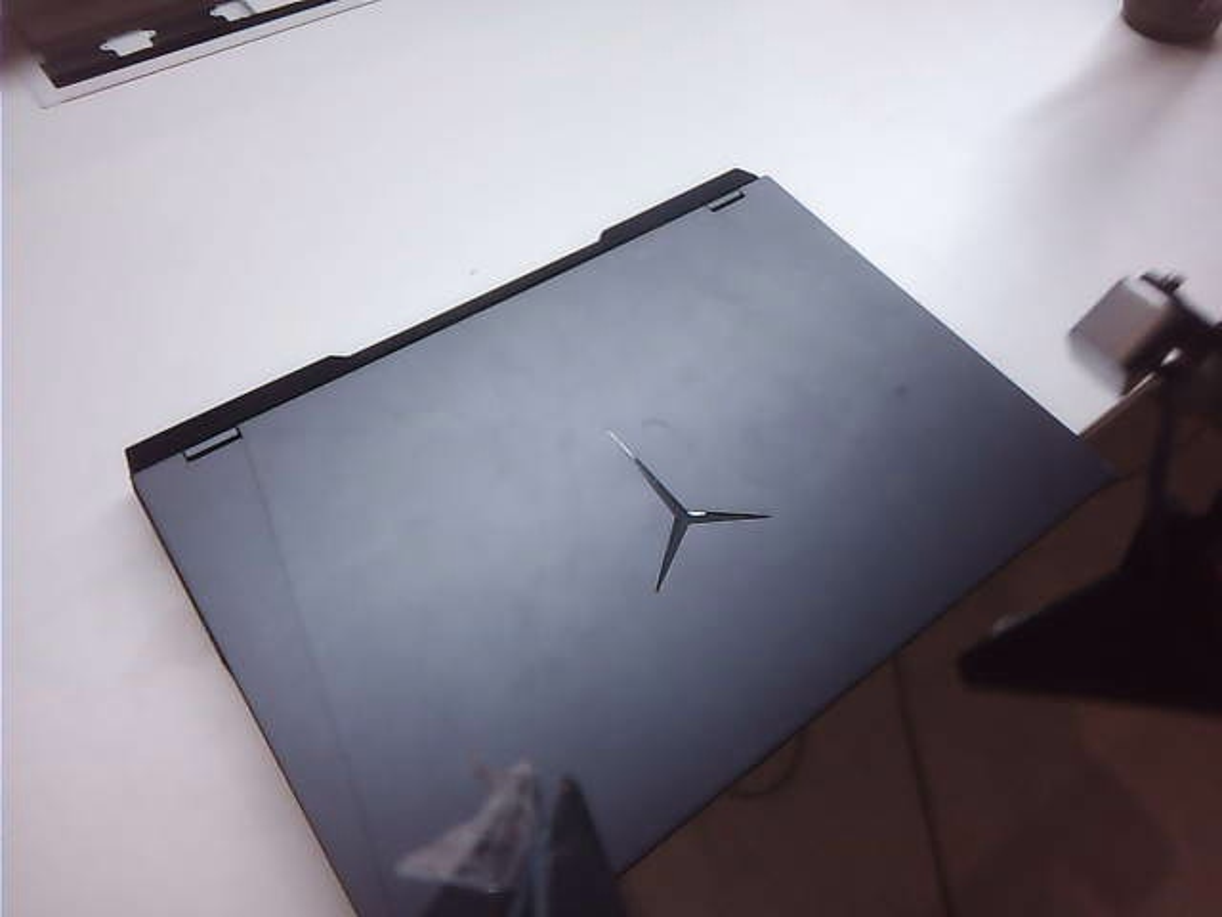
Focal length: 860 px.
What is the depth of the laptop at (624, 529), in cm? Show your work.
Actual span ≈ 36.3 cm
Edges: (258, 717), (972, 352)
Span in the image = √((972 - 258)² + (717 - 352)²) = 802 px
Depth = focal length × actual span / span in the image = 860 × 36.3 / 802 = 38.9 cm
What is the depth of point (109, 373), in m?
0.427
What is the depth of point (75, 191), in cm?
50.0
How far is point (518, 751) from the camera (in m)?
0.316
